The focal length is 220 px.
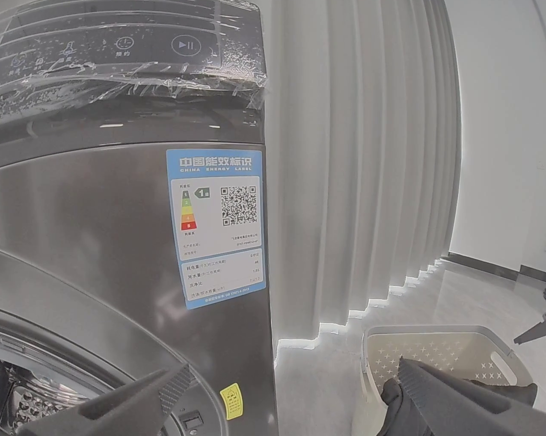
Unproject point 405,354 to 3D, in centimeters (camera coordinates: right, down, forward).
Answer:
(35.1, 35.3, 45.6)

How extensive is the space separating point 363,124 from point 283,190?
420mm

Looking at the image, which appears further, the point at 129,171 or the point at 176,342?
the point at 176,342

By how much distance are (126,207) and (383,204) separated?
114.6cm

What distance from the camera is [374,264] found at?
1.11 metres

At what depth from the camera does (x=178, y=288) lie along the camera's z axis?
143 millimetres

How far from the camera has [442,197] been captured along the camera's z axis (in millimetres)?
1489

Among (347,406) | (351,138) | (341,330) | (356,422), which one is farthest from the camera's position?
(341,330)

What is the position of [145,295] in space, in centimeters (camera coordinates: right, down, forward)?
(-8.7, 4.9, 13.3)

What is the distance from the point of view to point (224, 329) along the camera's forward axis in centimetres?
16.4

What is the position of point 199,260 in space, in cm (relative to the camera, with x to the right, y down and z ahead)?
(-5.2, 2.9, 14.9)

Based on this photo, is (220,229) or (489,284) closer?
(220,229)

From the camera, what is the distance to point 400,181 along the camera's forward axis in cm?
105.2

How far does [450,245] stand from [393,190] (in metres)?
1.42

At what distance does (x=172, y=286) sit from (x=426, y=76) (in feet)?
5.83

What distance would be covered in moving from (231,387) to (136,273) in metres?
0.14

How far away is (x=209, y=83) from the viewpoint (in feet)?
0.42

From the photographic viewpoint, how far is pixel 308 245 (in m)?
0.80

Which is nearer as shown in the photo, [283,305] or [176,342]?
[176,342]

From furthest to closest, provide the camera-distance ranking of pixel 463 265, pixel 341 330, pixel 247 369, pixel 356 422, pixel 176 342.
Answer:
pixel 463 265 → pixel 341 330 → pixel 356 422 → pixel 247 369 → pixel 176 342

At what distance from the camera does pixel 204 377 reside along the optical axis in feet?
0.53

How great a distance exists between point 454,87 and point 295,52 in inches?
69.19

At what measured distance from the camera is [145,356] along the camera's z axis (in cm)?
13.8
